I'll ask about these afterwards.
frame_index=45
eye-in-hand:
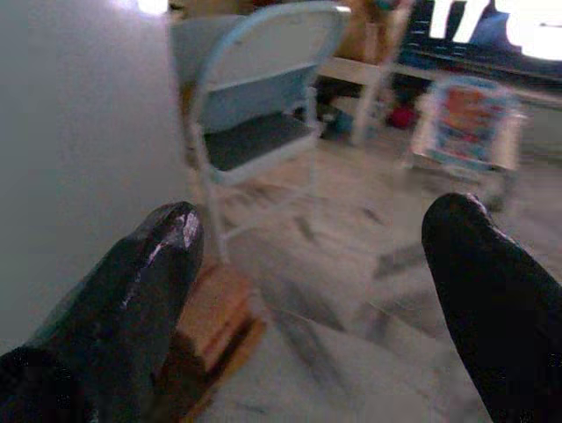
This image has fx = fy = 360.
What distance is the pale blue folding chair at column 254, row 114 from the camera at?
About 98.7 centimetres.
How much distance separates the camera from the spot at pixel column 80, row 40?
About 36.6 centimetres.
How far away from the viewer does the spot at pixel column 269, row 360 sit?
About 88.2 centimetres.
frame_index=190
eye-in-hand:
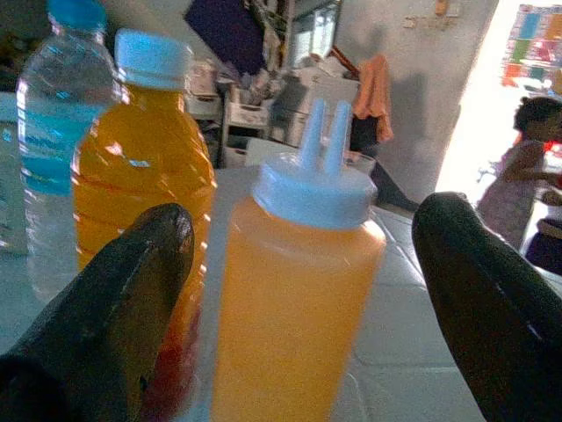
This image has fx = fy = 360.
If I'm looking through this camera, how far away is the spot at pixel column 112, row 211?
About 14.5 centimetres.
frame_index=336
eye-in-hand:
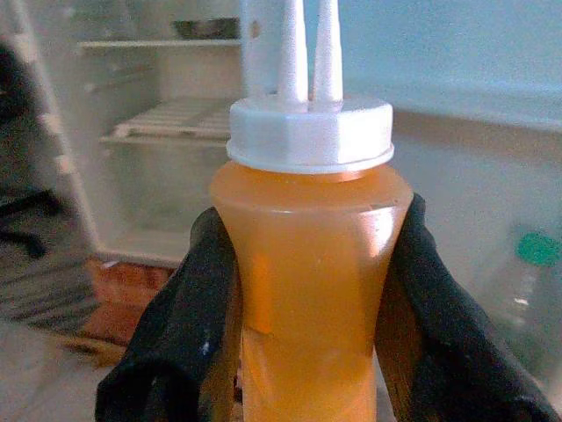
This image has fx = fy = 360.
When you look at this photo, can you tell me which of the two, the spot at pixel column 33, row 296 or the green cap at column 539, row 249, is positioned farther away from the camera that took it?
The spot at pixel column 33, row 296.
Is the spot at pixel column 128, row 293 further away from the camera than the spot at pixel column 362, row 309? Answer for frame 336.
Yes.
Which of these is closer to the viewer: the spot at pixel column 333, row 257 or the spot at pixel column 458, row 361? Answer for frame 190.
The spot at pixel column 458, row 361.
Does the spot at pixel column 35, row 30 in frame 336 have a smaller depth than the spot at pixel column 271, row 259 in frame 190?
No.
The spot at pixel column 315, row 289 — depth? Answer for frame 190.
About 11.1 centimetres.
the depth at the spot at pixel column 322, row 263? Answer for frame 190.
About 10.8 centimetres.
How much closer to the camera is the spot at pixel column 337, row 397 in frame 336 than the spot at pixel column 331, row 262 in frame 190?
2.5 centimetres.
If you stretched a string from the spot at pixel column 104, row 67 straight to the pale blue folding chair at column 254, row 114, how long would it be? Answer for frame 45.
About 60.2 centimetres.
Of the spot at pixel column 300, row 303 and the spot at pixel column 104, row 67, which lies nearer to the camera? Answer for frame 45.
The spot at pixel column 104, row 67.
